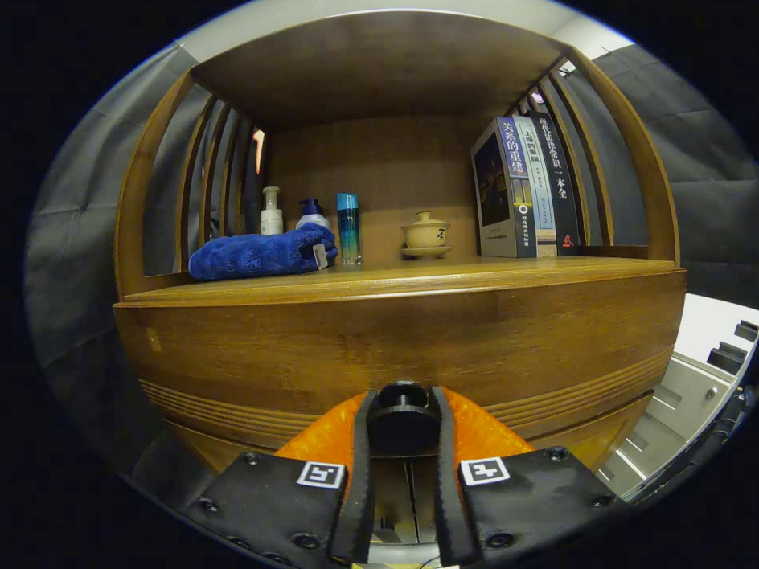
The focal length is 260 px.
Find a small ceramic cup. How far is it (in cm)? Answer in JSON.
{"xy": [427, 232], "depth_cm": 48.2}
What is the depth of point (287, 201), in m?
0.56
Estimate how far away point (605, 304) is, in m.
0.13
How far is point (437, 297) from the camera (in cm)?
13.1
